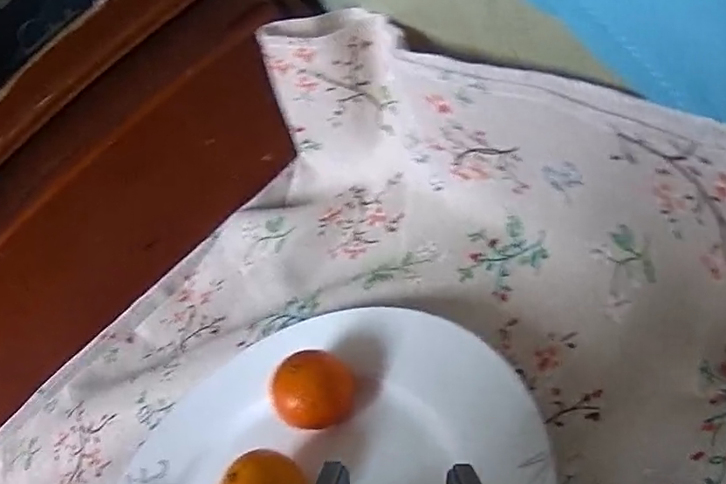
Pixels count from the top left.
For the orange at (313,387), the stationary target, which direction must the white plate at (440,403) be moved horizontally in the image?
Left.
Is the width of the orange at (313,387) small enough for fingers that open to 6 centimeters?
Yes.
